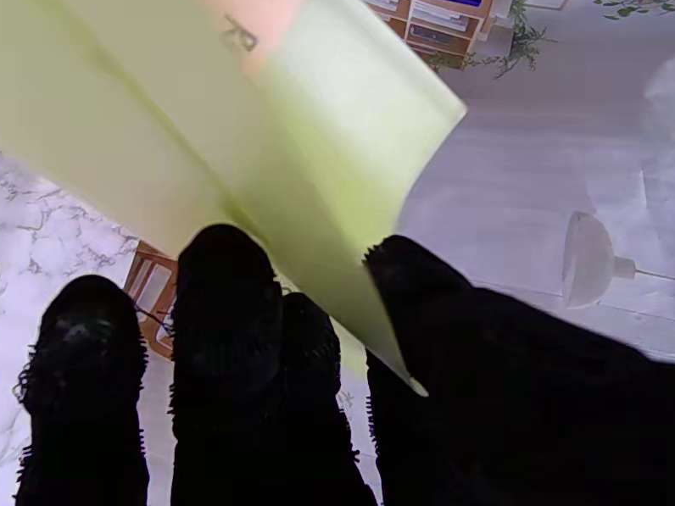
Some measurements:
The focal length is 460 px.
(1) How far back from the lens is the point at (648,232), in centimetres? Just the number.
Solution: 66.7
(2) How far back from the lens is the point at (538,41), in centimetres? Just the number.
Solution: 86.1
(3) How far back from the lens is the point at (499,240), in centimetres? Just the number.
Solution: 68.5
